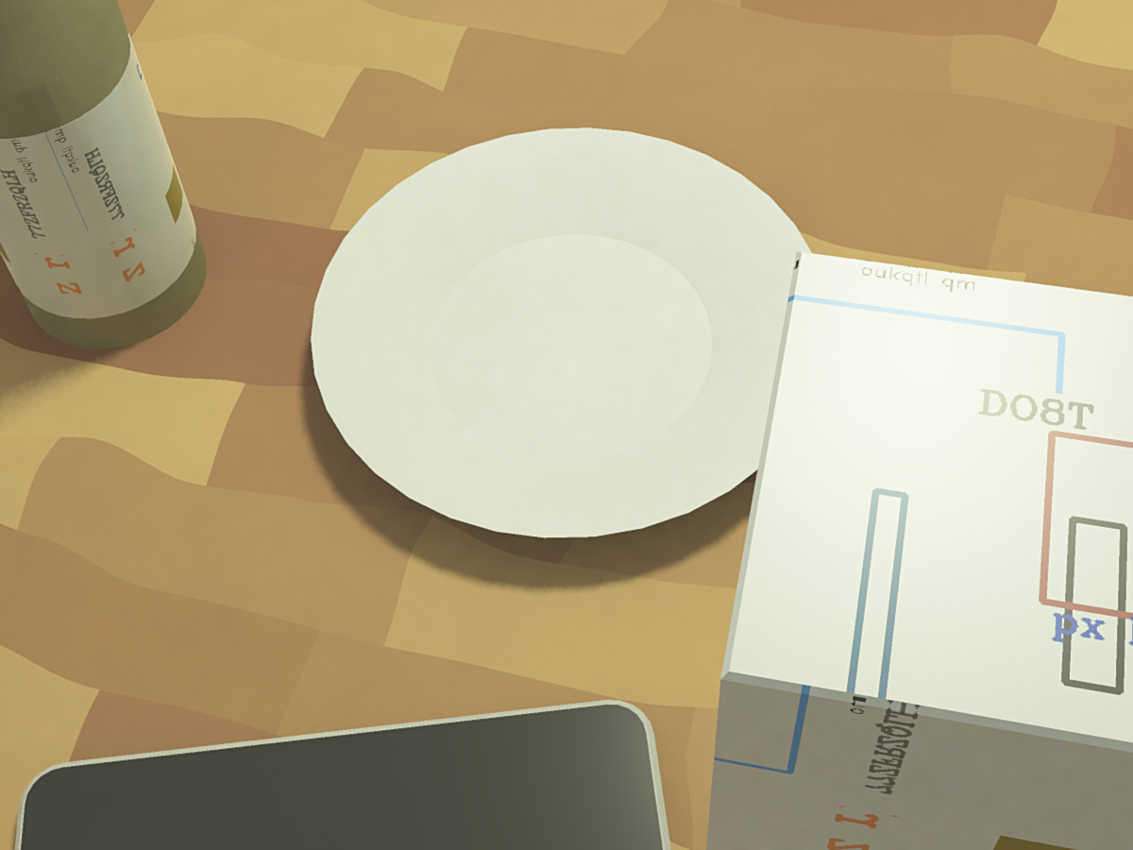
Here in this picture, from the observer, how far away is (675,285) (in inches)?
18.99

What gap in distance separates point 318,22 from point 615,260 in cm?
15.4

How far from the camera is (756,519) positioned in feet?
0.63

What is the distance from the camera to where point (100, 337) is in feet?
1.57

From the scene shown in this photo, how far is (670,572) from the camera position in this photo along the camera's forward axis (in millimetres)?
431

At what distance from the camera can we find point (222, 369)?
477mm

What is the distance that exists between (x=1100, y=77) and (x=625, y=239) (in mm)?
173

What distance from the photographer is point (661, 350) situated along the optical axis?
1.538 feet

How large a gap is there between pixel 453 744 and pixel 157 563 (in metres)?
0.10

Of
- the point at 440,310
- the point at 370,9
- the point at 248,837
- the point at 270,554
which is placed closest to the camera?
the point at 248,837

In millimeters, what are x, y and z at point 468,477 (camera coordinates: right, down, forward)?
(-27, 14, 437)

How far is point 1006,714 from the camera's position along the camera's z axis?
176mm

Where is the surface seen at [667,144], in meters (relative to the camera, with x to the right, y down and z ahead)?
(0.032, -0.087, 0.497)

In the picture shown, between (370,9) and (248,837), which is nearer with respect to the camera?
(248,837)

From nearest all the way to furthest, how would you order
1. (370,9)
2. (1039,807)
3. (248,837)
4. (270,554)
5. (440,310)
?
(1039,807), (248,837), (270,554), (440,310), (370,9)

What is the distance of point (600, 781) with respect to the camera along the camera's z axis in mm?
390

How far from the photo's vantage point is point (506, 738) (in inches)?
15.66

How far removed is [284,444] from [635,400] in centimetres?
10.2

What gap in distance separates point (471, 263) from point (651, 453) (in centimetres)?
9.0

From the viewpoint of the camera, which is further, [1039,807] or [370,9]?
[370,9]

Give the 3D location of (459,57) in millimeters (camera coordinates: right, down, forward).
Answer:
(-37, -126, 548)

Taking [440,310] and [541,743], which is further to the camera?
[440,310]

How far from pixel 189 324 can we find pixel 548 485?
0.426 feet
